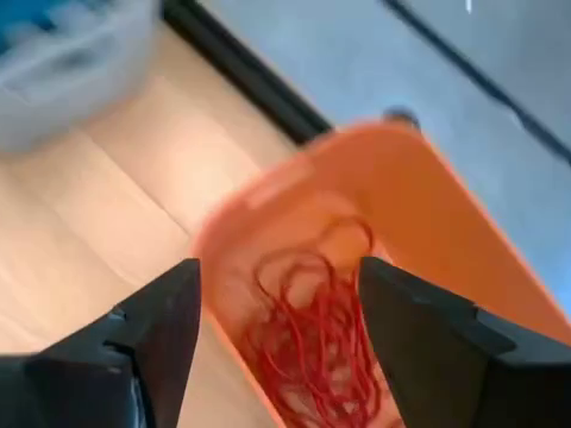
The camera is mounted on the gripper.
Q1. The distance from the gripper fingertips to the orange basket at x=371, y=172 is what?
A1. 14.7cm

